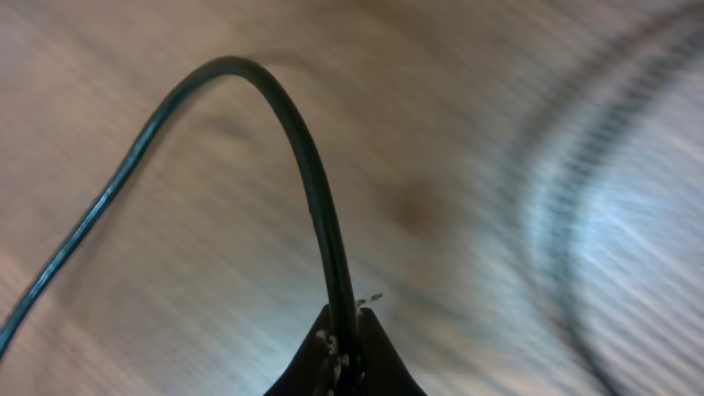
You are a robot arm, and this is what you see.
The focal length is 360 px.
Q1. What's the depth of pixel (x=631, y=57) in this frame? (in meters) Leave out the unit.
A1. 0.105

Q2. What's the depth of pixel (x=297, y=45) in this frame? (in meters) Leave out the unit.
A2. 0.124

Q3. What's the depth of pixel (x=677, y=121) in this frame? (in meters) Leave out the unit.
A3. 0.105

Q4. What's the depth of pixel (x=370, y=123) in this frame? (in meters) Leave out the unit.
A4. 0.123

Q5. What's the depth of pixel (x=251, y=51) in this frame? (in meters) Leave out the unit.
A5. 0.127

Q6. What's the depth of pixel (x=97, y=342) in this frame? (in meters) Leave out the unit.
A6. 0.160

